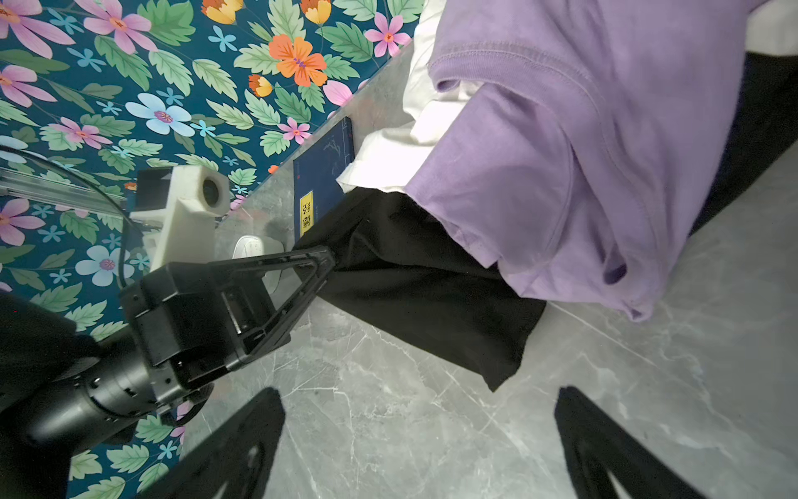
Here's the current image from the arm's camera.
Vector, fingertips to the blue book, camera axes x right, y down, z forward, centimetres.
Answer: [-14.3, -16.4, 33.3]
